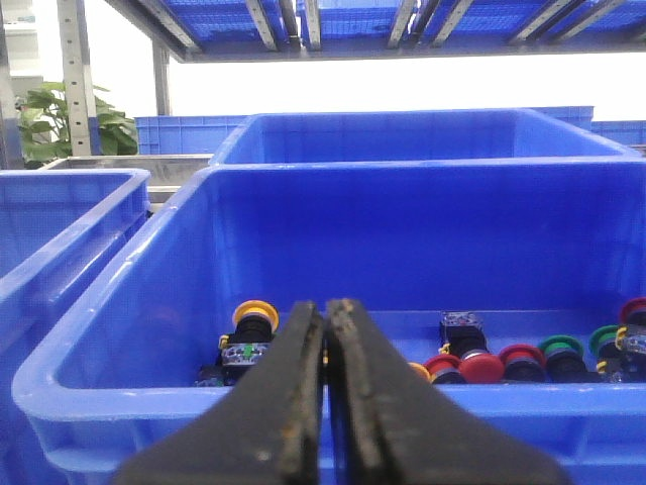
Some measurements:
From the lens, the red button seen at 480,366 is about 401 mm away.
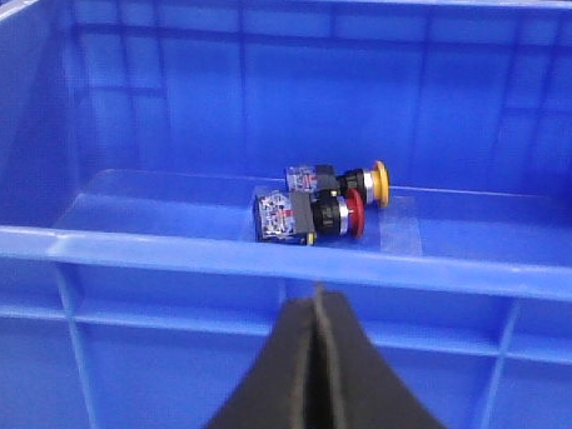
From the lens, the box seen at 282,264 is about 185 mm away.
